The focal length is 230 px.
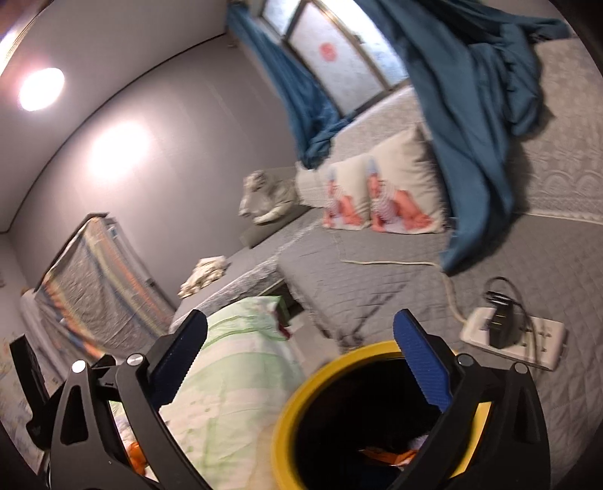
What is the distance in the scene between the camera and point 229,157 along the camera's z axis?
2.240 meters

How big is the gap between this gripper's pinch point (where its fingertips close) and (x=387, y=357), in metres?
0.241

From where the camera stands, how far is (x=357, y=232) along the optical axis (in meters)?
1.067

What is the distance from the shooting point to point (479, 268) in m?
0.427

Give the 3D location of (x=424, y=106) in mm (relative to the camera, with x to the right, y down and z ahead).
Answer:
(407, -459, 583)

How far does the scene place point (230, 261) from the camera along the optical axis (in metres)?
2.125

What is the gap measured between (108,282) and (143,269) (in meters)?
0.527

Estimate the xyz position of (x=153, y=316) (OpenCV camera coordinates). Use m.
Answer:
(-1.338, 0.643, 1.720)

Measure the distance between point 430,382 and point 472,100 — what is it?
75.1 centimetres

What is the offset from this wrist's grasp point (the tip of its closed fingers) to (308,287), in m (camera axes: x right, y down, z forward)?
(0.026, 0.123, 0.731)

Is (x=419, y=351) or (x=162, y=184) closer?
(x=419, y=351)

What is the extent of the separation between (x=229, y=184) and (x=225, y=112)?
0.854m

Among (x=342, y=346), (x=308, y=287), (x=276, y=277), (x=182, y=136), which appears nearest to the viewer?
(x=342, y=346)

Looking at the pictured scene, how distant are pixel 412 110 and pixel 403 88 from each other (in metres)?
0.628

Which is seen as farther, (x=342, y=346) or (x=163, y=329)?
(x=163, y=329)

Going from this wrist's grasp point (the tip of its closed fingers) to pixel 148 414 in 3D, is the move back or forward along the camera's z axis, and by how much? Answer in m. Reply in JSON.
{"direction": "back", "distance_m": 0.090}

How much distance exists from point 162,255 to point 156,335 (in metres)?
0.858

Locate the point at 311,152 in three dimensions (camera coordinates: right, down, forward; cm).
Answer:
(7.6, -70.3, 167.1)

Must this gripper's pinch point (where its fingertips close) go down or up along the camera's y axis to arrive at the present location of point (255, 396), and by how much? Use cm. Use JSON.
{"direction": "down", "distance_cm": 22.4}

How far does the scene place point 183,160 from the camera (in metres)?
2.103

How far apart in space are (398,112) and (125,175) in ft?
8.539

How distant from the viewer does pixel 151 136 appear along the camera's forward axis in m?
1.946

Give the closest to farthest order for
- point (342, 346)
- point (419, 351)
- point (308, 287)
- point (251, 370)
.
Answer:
point (419, 351) < point (251, 370) < point (342, 346) < point (308, 287)

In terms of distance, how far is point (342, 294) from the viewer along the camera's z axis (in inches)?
26.86

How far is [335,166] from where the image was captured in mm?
1277

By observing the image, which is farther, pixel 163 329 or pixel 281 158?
pixel 281 158

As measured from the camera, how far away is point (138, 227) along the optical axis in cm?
204.1
